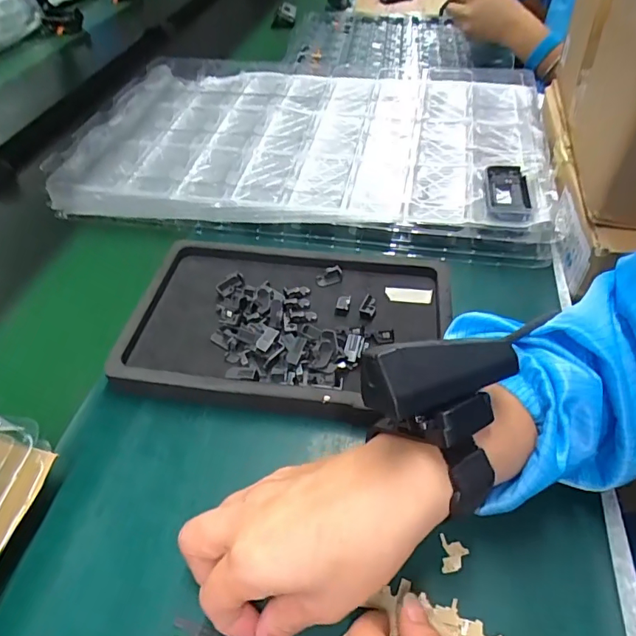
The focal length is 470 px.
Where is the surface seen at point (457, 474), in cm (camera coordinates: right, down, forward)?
(6.2, 7.0, 21.2)

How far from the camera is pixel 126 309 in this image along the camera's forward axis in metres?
0.560

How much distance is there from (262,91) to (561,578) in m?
0.564

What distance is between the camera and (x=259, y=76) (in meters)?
0.599

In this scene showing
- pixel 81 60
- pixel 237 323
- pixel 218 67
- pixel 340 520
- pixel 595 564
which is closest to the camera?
pixel 340 520

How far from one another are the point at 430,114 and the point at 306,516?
19.77 inches

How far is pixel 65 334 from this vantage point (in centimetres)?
57.5

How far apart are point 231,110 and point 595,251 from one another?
0.418 m

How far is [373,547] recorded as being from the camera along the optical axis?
7.98 inches

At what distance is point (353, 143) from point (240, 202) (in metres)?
0.149

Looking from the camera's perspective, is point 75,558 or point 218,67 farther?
point 218,67

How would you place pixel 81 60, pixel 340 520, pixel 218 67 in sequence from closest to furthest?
1. pixel 340 520
2. pixel 218 67
3. pixel 81 60

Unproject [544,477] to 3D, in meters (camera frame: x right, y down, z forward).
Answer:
(0.110, 0.077, 0.230)

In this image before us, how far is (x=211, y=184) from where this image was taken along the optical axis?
456mm

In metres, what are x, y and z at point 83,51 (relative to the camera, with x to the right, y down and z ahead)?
(-0.524, -0.595, 1.055)

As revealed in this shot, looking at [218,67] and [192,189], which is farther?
[218,67]

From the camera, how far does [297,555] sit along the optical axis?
20.3 cm

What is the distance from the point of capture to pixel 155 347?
36.3 cm

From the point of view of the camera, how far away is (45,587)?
0.860ft

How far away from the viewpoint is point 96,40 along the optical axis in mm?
1045

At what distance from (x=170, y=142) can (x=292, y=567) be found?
0.464 m

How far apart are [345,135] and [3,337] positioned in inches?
18.61

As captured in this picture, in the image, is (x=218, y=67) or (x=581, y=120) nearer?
(x=581, y=120)
